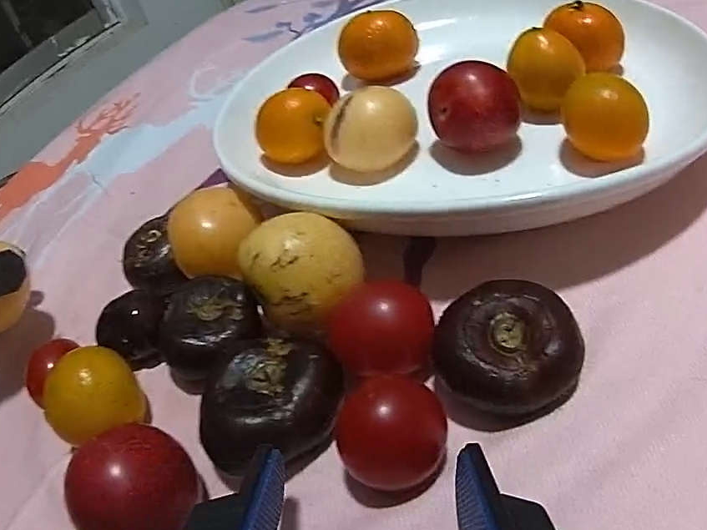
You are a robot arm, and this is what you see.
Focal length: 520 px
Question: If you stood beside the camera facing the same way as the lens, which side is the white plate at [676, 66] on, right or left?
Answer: right

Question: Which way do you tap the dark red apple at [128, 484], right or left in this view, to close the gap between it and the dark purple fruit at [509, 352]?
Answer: right

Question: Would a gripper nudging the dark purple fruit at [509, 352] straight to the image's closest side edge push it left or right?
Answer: right

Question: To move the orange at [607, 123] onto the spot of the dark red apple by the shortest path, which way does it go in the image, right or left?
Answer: left

